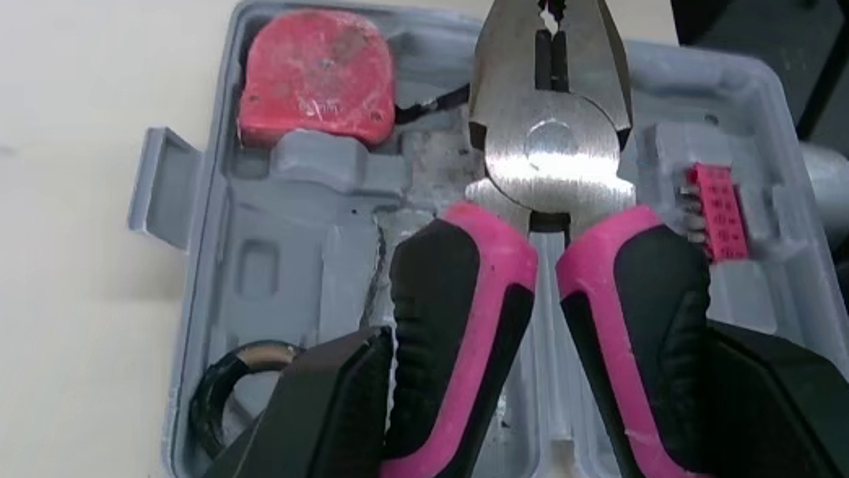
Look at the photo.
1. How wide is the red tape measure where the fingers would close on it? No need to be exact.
Around 58 mm across.
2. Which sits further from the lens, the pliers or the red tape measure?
The red tape measure is the more distant one.
